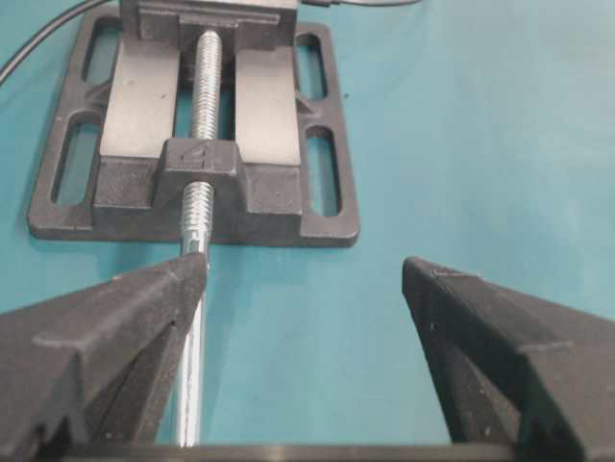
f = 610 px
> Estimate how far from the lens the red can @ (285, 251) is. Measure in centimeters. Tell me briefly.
I can't answer that: there isn't a red can in the photo.
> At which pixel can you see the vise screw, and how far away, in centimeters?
(192, 360), 21.8 cm
